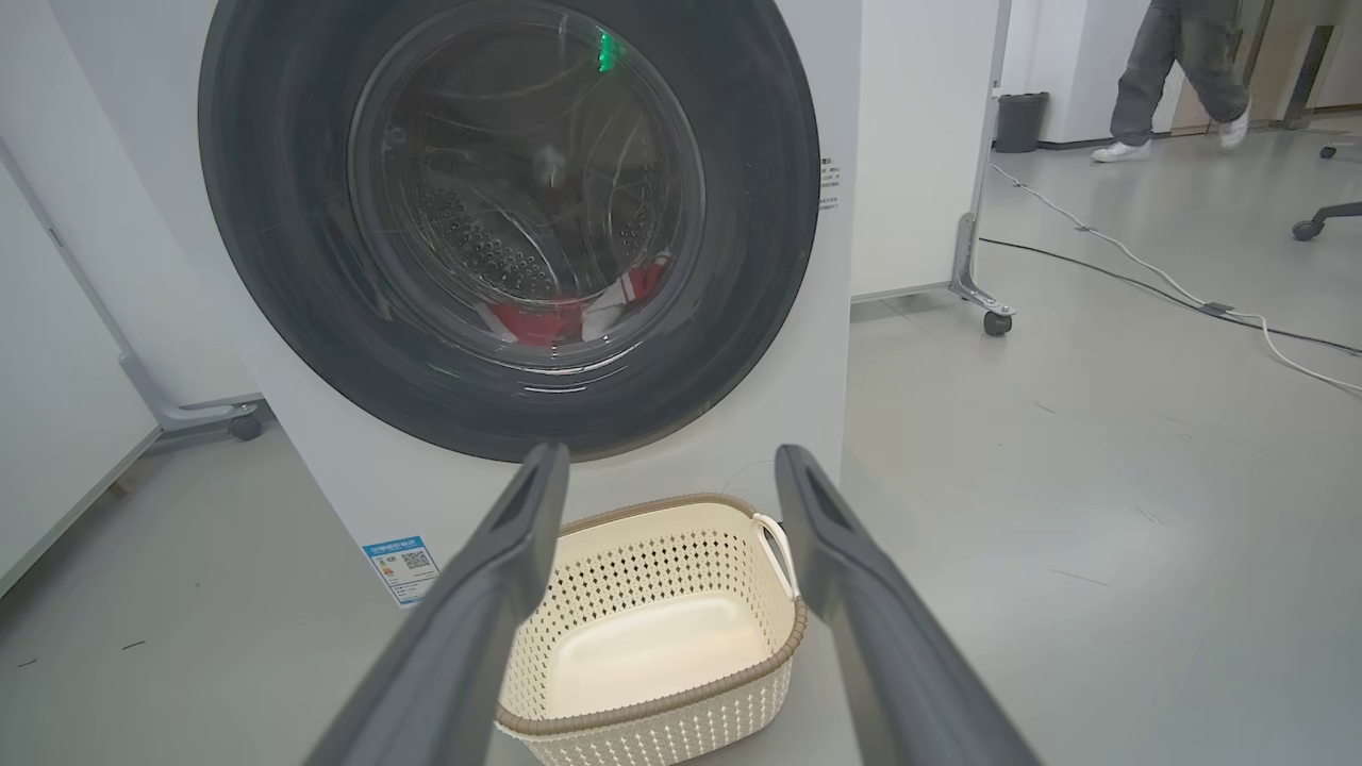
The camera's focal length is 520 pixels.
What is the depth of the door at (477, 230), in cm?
41.1
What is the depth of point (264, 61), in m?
0.343
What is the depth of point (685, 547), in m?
0.601
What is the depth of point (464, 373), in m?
0.478
